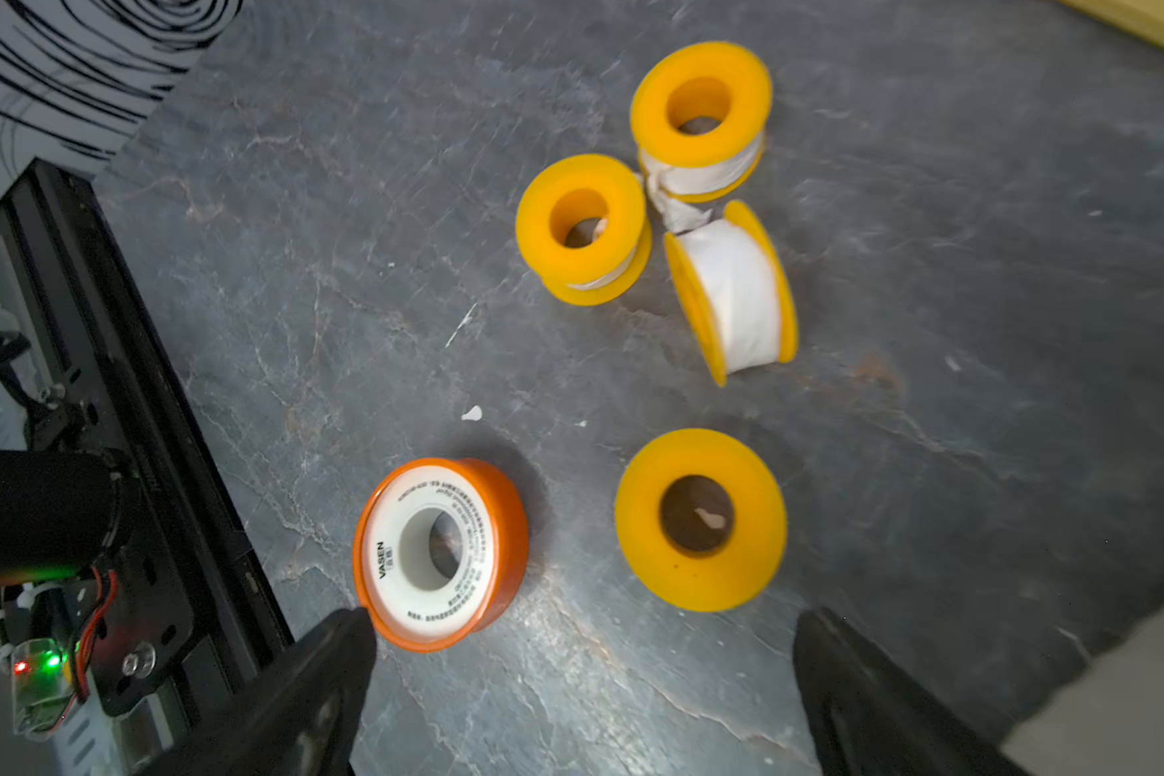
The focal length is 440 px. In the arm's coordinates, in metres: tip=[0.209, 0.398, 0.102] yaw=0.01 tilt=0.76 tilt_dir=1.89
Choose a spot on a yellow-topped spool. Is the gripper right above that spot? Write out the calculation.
Yellow-topped spool: at (711, 79)
Going straight down, the gripper lands at: (637, 581)
Gap right in the image ≈ 0.038 m
Gap up in the image ≈ 0.190 m
Image right, in the arm's axes = (cos(yaw), sin(yaw)) = (cos(0.01), sin(0.01)) = (1.000, 0.010)
Image up, in the arm's axes = (-sin(yaw), cos(yaw)) = (-0.010, 1.000)
Move = gap right × image right + gap up × image up = 0.038 × (1.000, 0.010) + 0.190 × (-0.010, 1.000) = (0.036, 0.190) m
New position = tip + move = (0.209, 0.398) + (0.036, 0.190) = (0.245, 0.588) m
Distance to move = √(0.036² + 0.190²) = 0.193 m
Lined up (within 0.02 m)? 0.193 ≥ 0.02, so no
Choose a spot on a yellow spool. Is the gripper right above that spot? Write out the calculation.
Yellow spool: at (720, 579)
Going straight down, the gripper lands at: (637, 581)
Gap right in the image ≈ 0.028 m
Gap up in the image ≈ 0.001 m
Image right, in the arm's axes = (cos(yaw), sin(yaw)) = (cos(0.01), sin(0.01)) = (1.000, 0.010)
Image up, in the arm's axes = (-sin(yaw), cos(yaw)) = (-0.010, 1.000)
Move = gap right × image right + gap up × image up = 0.028 × (1.000, 0.010) + 0.001 × (-0.010, 1.000) = (0.028, 0.001) m
New position = tip + move = (0.209, 0.398) + (0.028, 0.001) = (0.237, 0.399) m
Distance to move = √(0.028² + 0.001²) = 0.028 m
Lined up (within 0.02 m)? 0.028 ≥ 0.02, so no
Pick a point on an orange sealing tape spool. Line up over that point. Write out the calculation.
Orange sealing tape spool: at (429, 608)
Going straight down, the gripper lands at: (637, 581)
Gap right in the image ≈ -0.085 m
Gap up in the image ≈ -0.014 m
Image right, in the arm's axes = (cos(yaw), sin(yaw)) = (cos(0.01), sin(0.01)) = (1.000, 0.010)
Image up, in the arm's axes = (-sin(yaw), cos(yaw)) = (-0.010, 1.000)
Move = gap right × image right + gap up × image up = -0.085 × (1.000, 0.010) + (-0.014) × (-0.010, 1.000) = (-0.085, -0.015) m
New position = tip + move = (0.209, 0.398) + (-0.085, -0.015) = (0.124, 0.383) m
Distance to move = √((-0.085)² + (-0.015)²) = 0.086 m
Lined up already (within 0.02 m)? 0.086 ≥ 0.02, so no
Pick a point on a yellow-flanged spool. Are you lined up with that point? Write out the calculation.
Yellow-flanged spool: at (716, 311)
Going straight down, the gripper lands at: (637, 581)
Gap right in the image ≈ 0.033 m
Gap up in the image ≈ 0.080 m
Image right, in the arm's axes = (cos(yaw), sin(yaw)) = (cos(0.01), sin(0.01)) = (1.000, 0.010)
Image up, in the arm's axes = (-sin(yaw), cos(yaw)) = (-0.010, 1.000)
Move = gap right × image right + gap up × image up = 0.033 × (1.000, 0.010) + 0.080 × (-0.010, 1.000) = (0.032, 0.080) m
New position = tip + move = (0.209, 0.398) + (0.032, 0.080) = (0.241, 0.478) m
Distance to move = √(0.032² + 0.080²) = 0.086 m
Lined up (within 0.02 m)? 0.086 ≥ 0.02, so no
